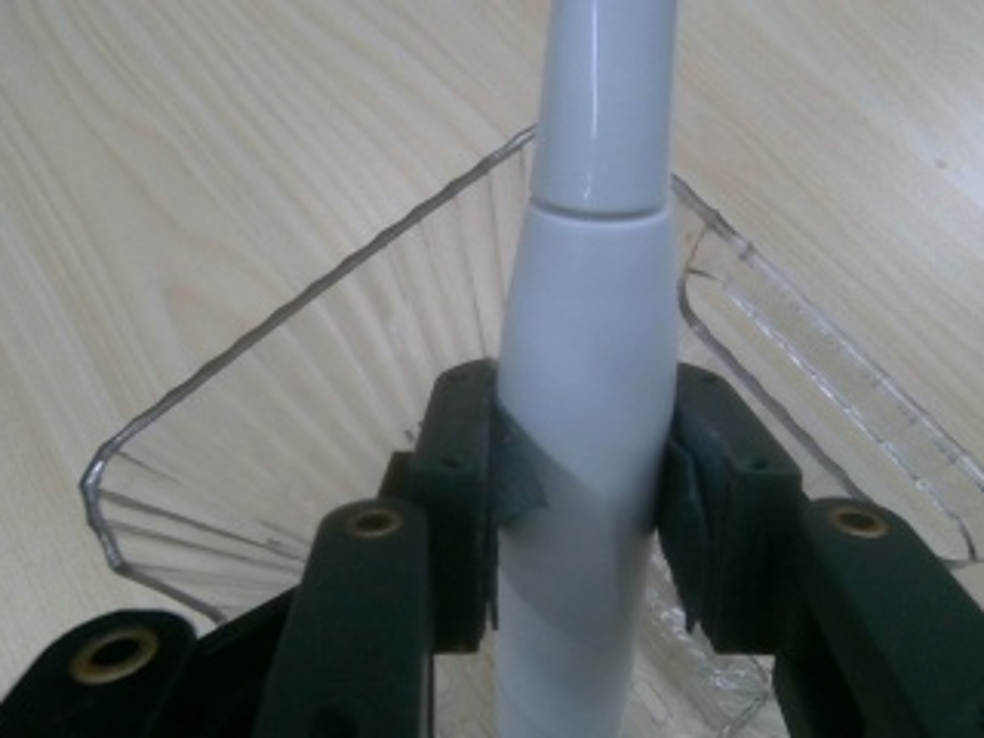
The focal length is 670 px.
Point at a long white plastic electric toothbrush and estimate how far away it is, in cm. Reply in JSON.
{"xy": [588, 352], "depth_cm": 8.1}
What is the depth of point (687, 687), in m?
0.173
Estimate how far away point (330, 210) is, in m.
0.233
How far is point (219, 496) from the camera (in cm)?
19.6
